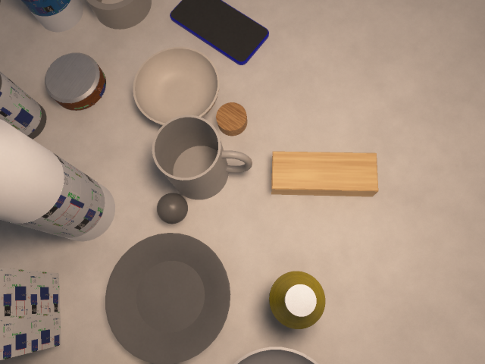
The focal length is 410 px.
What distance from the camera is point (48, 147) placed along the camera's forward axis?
62.3 cm

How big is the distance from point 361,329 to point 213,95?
38.5 centimetres

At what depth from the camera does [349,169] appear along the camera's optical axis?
0.551 metres

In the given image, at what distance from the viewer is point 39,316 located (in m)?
0.505

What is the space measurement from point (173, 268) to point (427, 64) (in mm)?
484

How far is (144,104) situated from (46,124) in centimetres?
16.2

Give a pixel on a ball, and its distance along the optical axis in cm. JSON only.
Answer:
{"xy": [172, 208], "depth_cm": 54.3}

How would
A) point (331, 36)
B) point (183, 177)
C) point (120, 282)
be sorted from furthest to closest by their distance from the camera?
1. point (331, 36)
2. point (183, 177)
3. point (120, 282)

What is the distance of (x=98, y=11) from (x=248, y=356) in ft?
1.805

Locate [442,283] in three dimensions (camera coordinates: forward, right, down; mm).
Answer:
(538, 264, 134)

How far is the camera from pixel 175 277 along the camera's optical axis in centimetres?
55.6

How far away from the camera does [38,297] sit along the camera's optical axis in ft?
1.669

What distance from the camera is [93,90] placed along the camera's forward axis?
60.9cm

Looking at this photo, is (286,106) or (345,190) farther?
(286,106)

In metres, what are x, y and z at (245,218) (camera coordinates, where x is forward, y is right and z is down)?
(0.576, 0.005, 0.051)

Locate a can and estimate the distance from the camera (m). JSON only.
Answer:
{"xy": [75, 81], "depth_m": 0.610}

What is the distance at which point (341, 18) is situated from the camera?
25.68 inches

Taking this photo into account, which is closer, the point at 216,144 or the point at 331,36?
the point at 216,144

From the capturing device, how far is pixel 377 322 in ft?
1.739
